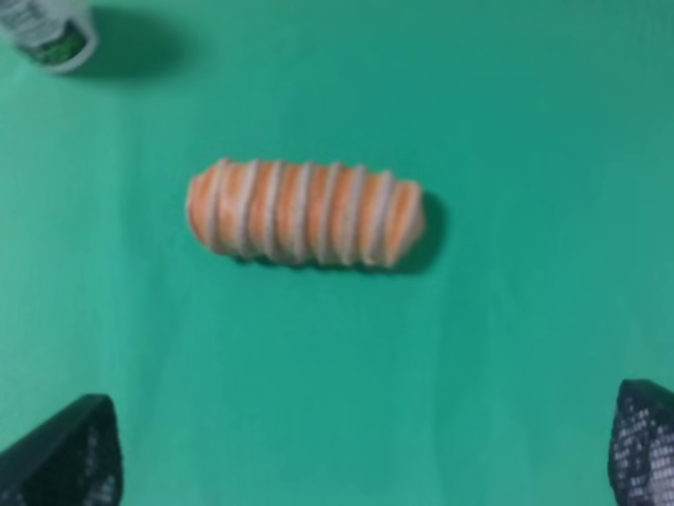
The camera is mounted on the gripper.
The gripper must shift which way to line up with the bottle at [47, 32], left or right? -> Looks like left.
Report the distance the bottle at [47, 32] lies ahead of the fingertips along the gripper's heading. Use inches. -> 14.0 in in the pointing direction.
